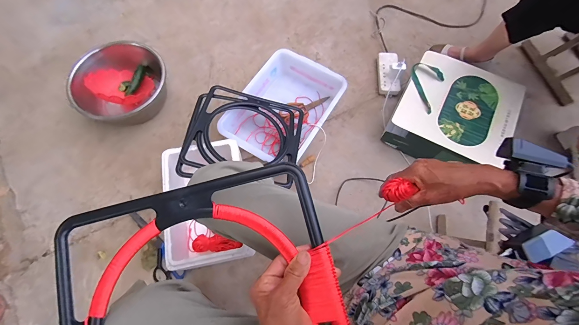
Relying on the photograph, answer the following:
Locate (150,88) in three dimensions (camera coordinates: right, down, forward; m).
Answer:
(-0.535, -0.287, 1.009)

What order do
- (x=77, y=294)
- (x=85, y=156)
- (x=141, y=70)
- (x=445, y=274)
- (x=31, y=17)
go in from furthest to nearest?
(x=31, y=17) → (x=141, y=70) → (x=85, y=156) → (x=77, y=294) → (x=445, y=274)

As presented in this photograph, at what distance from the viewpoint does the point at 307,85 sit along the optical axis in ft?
3.394

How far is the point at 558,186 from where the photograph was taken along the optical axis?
1.065 feet

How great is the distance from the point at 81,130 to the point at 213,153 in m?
0.578

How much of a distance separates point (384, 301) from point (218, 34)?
1.173 meters

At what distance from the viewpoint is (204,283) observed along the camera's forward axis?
0.789m

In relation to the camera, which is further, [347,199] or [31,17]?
[31,17]

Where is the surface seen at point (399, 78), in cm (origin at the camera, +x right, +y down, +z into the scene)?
(43.6, -33.1, 103.5)

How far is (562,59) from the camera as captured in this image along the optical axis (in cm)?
105.1

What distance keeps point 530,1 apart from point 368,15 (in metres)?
0.644

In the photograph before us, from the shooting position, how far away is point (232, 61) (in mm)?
1081

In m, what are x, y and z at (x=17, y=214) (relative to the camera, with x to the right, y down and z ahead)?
(-0.878, 0.168, 0.847)

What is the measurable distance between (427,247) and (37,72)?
4.772 feet

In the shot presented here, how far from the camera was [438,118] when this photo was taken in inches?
34.24

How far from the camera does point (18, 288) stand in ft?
2.553

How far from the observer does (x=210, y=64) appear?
1064 millimetres

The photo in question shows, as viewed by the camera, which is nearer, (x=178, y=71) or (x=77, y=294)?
(x=77, y=294)

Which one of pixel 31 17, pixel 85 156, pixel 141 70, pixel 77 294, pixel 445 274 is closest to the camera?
pixel 445 274

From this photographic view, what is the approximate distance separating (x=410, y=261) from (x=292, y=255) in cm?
17.0

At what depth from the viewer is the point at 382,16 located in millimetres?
1203

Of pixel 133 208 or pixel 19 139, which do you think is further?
pixel 19 139

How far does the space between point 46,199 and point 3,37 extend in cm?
79.6
